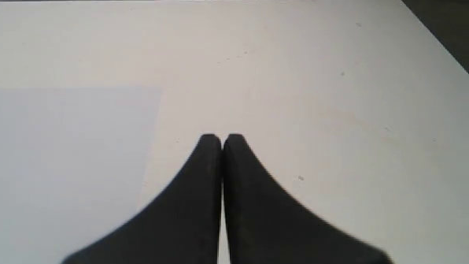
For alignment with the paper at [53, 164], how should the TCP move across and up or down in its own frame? left by 150 millimetres and down by 129 millimetres
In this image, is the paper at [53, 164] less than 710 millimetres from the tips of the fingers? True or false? true
